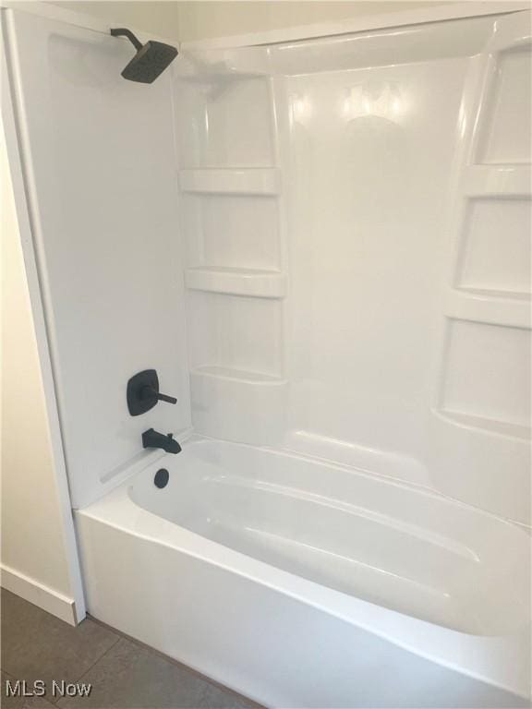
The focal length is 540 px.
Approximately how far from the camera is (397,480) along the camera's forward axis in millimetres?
1743

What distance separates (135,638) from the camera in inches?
64.1

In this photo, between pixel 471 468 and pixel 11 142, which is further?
pixel 471 468

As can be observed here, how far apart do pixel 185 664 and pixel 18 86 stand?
1574 mm

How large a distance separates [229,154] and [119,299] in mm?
584

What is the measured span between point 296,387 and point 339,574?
0.63m

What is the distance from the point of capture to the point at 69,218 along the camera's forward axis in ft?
4.64

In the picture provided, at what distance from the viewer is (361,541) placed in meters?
1.79

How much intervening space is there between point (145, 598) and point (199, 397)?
71cm

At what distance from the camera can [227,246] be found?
1.83 m

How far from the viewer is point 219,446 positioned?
199cm

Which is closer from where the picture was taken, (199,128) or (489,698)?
(489,698)

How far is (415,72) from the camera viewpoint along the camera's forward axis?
1.44 meters

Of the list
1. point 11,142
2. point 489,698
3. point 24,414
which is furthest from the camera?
point 24,414

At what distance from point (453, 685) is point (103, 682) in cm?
96

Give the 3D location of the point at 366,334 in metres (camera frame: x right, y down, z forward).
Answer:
(0.32, -0.06, 1.70)

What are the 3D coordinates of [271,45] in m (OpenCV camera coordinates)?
(0.01, -0.88, 1.54)

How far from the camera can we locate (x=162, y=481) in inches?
71.2

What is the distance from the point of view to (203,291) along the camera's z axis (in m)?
1.87

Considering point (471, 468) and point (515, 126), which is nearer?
point (515, 126)

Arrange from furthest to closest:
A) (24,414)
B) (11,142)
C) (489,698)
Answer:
1. (24,414)
2. (11,142)
3. (489,698)

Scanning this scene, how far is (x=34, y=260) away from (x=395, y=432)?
1.18m

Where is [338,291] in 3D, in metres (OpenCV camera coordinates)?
(0.23, -0.20, 1.71)
